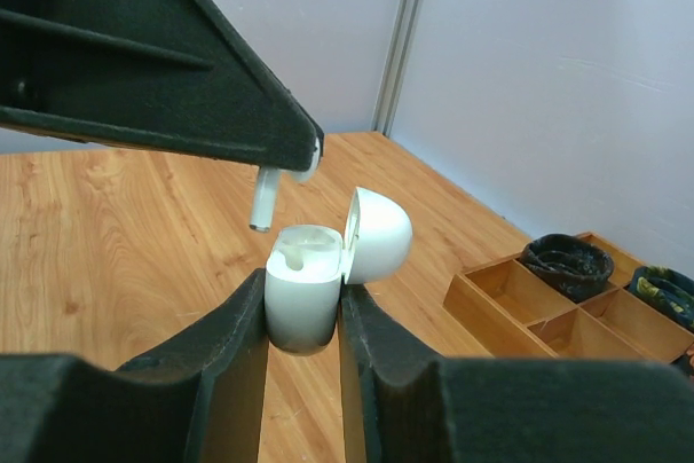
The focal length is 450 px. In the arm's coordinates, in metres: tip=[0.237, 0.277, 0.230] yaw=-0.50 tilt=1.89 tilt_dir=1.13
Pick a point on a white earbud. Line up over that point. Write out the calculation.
White earbud: at (262, 199)
Spot straight below the gripper: (304, 280)
Offset right in the picture ≈ -0.018 m
Offset up in the picture ≈ -0.007 m, ignoring height (the point only appears above the landing spot because of the viewpoint)
Picture right, in the arm's axes = (cos(yaw), sin(yaw)) = (cos(-0.50), sin(-0.50)) = (0.878, -0.479)
Picture up, in the arm's axes = (-sin(yaw), cos(yaw)) = (0.479, 0.878)
Move = offset right × picture right + offset up × picture up = -0.018 × (0.878, -0.479) + (-0.007) × (0.479, 0.878) = (-0.019, 0.002) m
Target = tip + move = (0.237, 0.277) + (-0.019, 0.002) = (0.218, 0.279) m
Distance to move = √((-0.019)² + 0.002²) = 0.019 m
Lined up already (within 0.02 m)? 0.019 < 0.02, so yes
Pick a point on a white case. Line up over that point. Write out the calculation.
White case: at (302, 276)
Spot straight below the gripper: (304, 280)
Offset right in the picture ≈ -0.003 m
Offset up in the picture ≈ -0.027 m
Picture right, in the arm's axes = (cos(yaw), sin(yaw)) = (cos(-0.50), sin(-0.50)) = (0.878, -0.479)
Picture up, in the arm's axes = (-sin(yaw), cos(yaw)) = (0.479, 0.878)
Move = offset right × picture right + offset up × picture up = -0.003 × (0.878, -0.479) + (-0.027) × (0.479, 0.878) = (-0.016, -0.022) m
Target = tip + move = (0.237, 0.277) + (-0.016, -0.022) = (0.221, 0.255) m
Distance to move = √((-0.016)² + (-0.022)²) = 0.027 m
Lined up already (within 0.02 m)? 0.027 ≥ 0.02, so no
